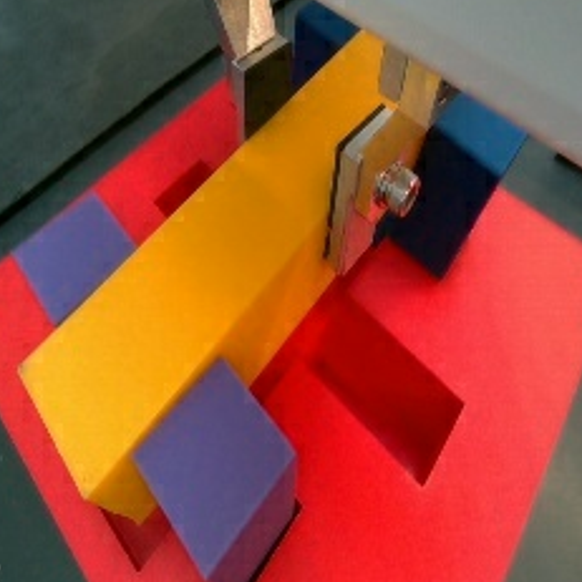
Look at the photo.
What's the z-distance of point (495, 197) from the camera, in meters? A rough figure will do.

It's 0.21 m away.

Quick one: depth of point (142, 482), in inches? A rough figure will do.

It's about 4 in away.

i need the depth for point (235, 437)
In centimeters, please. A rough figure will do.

Somewhere near 10 cm.

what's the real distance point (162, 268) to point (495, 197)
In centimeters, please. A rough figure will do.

Estimated: 18 cm.

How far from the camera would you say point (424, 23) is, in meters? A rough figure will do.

Roughly 0.06 m.

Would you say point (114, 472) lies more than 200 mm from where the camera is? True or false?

false

